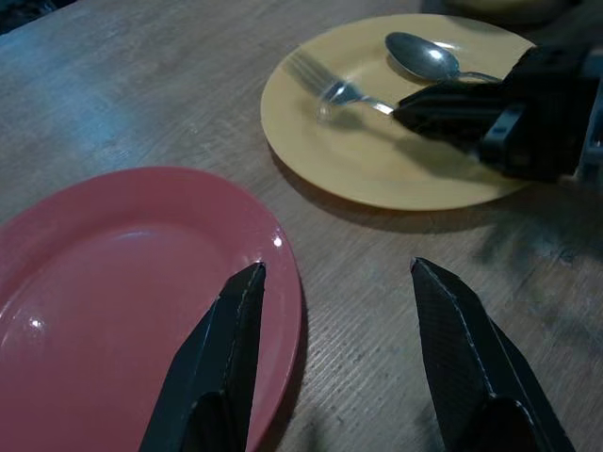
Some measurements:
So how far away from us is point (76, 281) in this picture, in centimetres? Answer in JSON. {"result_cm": 23.1}
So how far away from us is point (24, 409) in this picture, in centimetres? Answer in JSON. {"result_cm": 19.2}
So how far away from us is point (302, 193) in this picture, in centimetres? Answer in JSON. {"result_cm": 24.9}
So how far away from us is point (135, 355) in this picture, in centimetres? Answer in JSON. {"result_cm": 20.1}
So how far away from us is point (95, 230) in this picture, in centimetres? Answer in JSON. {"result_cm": 24.6}
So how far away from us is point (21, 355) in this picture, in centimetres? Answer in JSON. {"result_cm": 20.8}
